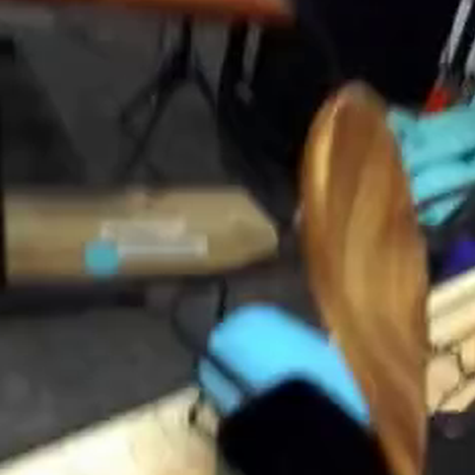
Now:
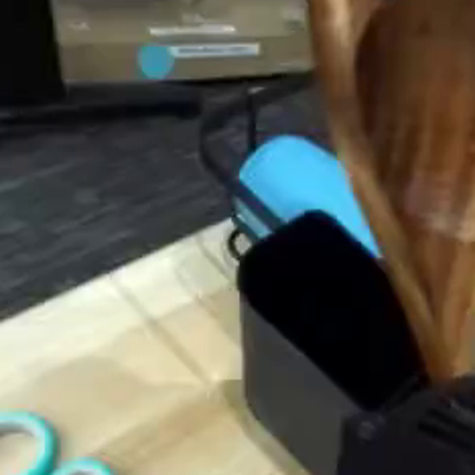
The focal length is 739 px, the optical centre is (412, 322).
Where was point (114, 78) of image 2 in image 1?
[58, 273]
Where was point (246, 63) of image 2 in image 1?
[191, 262]
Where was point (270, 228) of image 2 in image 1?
[245, 396]
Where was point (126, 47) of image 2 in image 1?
[74, 245]
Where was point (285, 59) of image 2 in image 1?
[226, 258]
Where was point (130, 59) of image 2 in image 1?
[78, 256]
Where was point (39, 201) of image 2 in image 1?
out of view
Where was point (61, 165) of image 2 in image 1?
out of view
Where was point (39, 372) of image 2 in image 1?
out of view
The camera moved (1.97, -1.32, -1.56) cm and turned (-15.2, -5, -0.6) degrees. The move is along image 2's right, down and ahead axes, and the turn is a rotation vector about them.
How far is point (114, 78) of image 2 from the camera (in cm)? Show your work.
Same point in image 1: (58, 273)
Lens distortion: small
Corrected for the turn = (58, 273) rotated by (15.2, 5, 0.6) degrees = (119, 70)
Shift in y = 70 - 78 = -8 px, too small to triangulate
Depth ≈ 167.3 cm
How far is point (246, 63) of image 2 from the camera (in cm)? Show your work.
Same point in image 1: (191, 262)
Lens distortion: small
Corrected for the turn = (191, 262) rotated by (15.2, 5, 0.6) degrees = (251, 57)
Shift in y = 57 - 63 = -6 px, too small to triangulate
Depth ≈ 179.7 cm
